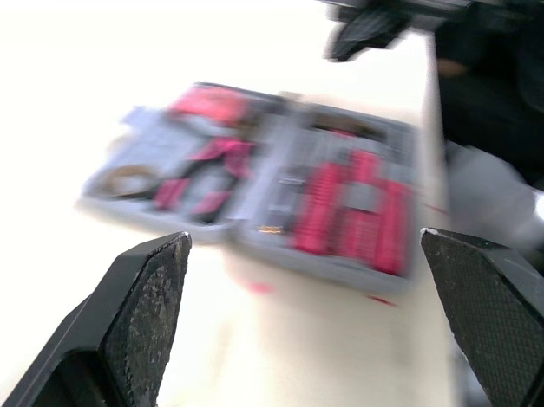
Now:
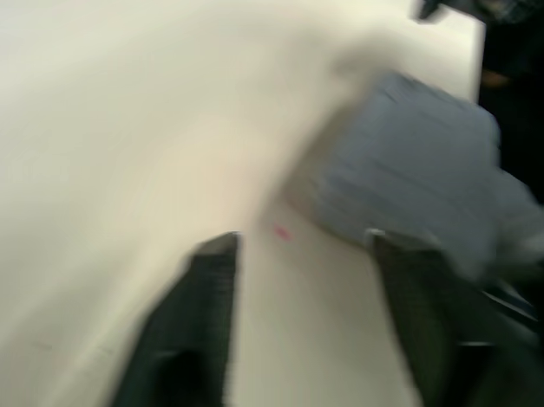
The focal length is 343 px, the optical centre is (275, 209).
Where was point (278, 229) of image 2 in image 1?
[256, 284]
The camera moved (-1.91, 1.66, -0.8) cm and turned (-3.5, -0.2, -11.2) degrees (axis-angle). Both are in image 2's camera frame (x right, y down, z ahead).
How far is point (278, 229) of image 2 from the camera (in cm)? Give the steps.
Same point in image 1: (256, 284)
Lens distortion: small
Corrected for the turn = (256, 284) rotated by (3.5, 0.2, 11.2) degrees = (245, 258)
Shift in x = 245 − 278 = -33 px
Pixels from centre = 245 − 275 = -30 px
Depth = (focal length × move right − pixels from centre × move ahead) ÷ shift = (343 × (-1.91) − (-30) × (-0.8)) ÷ (-33) = (-655.13 − 24) ÷ (-33) = -679.13 ÷ (-33) = 20.6 cm
